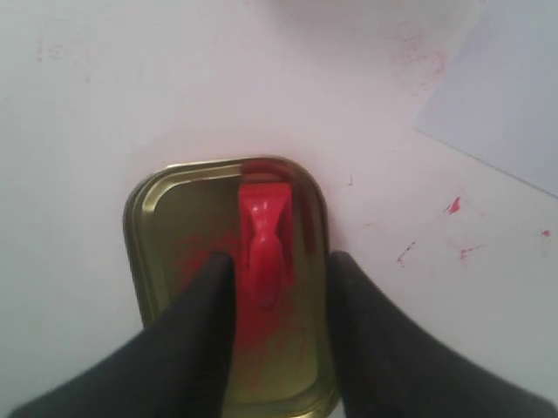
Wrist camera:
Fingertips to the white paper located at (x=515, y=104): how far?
Approx. 14.1 centimeters
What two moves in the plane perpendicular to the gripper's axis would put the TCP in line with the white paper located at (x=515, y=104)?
Right 10.4 centimeters; up 4.1 centimeters
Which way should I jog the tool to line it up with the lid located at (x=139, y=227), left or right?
Left
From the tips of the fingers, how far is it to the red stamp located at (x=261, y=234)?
Approx. 3.9 centimeters
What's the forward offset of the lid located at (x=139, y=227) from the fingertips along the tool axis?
Approx. 7.1 centimeters
